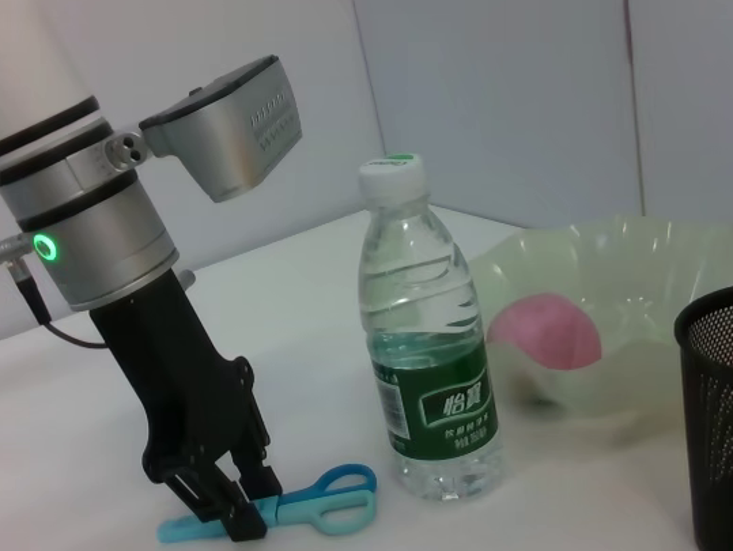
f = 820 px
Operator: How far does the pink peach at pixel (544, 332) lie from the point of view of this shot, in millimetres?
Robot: 469 millimetres
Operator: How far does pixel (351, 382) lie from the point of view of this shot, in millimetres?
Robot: 574 millimetres
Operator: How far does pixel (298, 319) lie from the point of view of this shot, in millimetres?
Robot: 704 millimetres
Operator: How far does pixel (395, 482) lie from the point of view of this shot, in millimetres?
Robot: 452 millimetres
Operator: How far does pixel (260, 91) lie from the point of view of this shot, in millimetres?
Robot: 353 millimetres
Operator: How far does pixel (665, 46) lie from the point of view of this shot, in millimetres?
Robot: 573 millimetres
